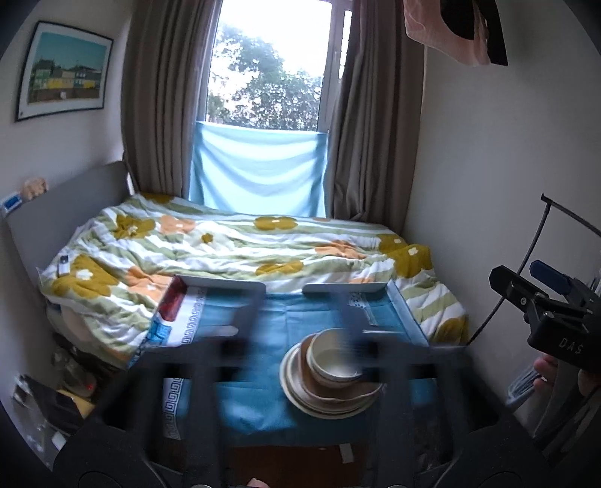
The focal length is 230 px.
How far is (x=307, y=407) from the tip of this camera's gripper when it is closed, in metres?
0.343

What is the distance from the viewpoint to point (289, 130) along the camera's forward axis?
1.695m

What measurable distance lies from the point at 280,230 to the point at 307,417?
115.4 centimetres

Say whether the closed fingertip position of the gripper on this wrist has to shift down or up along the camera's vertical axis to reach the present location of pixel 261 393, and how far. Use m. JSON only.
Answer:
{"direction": "down", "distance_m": 0.294}

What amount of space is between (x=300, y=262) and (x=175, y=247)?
67.9 cm

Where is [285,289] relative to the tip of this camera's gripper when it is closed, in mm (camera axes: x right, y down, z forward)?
(-65, 211, 810)

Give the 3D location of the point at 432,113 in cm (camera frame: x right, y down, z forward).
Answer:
(98.9, -88.3, 137.3)

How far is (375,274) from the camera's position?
1.106m

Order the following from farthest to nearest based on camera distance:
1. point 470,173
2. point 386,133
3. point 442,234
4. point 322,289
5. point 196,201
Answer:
1. point 196,201
2. point 386,133
3. point 442,234
4. point 470,173
5. point 322,289

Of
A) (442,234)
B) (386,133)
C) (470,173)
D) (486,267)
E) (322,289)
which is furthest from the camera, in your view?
(386,133)

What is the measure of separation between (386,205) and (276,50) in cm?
156.8

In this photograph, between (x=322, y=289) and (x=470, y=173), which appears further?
(x=470, y=173)

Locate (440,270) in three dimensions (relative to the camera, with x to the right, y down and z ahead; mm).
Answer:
(886, 254, 1266)

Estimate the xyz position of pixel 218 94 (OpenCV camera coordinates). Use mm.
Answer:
(-653, -1080, 1512)

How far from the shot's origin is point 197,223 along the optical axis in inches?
53.18

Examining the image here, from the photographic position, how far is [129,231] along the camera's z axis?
1.063 m

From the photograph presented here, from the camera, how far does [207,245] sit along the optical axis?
1.188 metres

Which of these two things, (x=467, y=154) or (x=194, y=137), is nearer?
(x=467, y=154)

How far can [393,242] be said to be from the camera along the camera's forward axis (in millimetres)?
1422

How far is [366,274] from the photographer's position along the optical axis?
110.9cm

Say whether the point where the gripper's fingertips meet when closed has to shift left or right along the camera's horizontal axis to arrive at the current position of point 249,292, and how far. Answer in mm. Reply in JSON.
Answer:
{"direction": "left", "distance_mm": 155}

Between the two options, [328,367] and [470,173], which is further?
[470,173]

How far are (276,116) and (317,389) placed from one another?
1786 millimetres

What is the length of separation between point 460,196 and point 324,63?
4.755 feet

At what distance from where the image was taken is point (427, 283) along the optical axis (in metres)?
1.043

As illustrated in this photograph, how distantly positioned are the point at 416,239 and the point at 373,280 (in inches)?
28.96

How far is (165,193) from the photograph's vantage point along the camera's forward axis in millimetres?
1566
